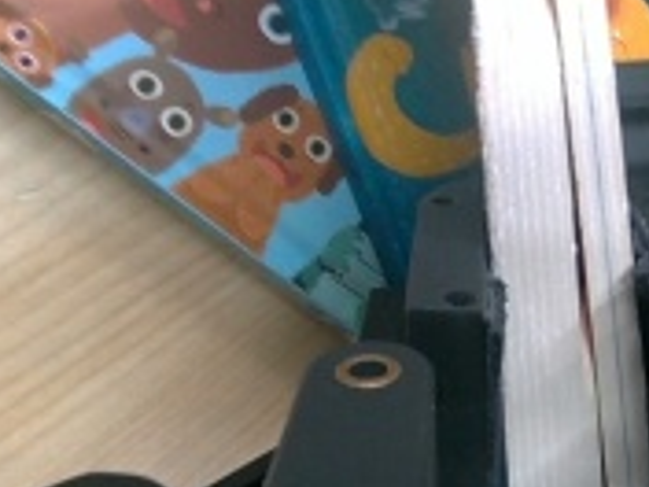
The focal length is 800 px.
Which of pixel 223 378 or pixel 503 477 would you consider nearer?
pixel 503 477

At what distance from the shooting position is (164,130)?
18.0 centimetres

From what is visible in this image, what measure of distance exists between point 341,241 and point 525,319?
10.9cm

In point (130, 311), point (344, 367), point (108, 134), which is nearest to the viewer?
point (344, 367)

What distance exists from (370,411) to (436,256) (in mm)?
25

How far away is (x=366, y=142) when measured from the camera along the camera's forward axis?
189 millimetres

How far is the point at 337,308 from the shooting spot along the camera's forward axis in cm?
19.4

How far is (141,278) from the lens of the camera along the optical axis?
0.647 feet

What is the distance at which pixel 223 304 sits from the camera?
204 millimetres

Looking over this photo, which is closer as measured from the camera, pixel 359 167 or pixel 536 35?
pixel 536 35

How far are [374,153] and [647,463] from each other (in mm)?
117

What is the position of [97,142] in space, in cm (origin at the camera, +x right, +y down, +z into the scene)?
(-4.6, -2.1, 17.7)

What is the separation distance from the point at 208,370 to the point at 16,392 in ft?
0.134

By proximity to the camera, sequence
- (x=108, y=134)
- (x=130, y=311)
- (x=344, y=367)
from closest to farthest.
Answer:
(x=344, y=367)
(x=108, y=134)
(x=130, y=311)

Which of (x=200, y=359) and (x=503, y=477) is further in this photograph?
(x=200, y=359)

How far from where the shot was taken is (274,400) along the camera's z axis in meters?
0.208

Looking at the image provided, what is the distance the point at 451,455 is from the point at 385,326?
17 mm

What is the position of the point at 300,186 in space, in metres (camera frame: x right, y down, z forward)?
(-0.005, -0.013, 0.191)

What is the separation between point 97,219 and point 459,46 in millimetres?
95

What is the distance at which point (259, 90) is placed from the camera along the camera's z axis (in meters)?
0.188

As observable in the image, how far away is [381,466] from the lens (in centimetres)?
6.3

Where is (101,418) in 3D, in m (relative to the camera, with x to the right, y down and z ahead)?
(-0.049, 0.039, 0.192)

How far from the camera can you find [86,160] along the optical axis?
0.194 meters
